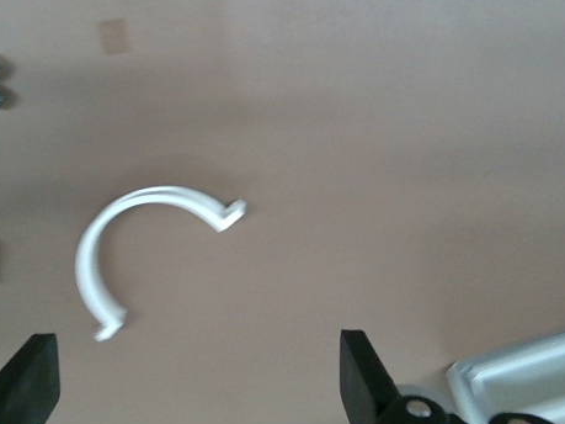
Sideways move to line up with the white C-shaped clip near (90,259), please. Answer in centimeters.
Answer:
Left: 12.8 cm
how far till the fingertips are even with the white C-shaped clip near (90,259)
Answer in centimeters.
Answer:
29.6 cm
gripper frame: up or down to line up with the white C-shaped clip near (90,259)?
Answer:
Down
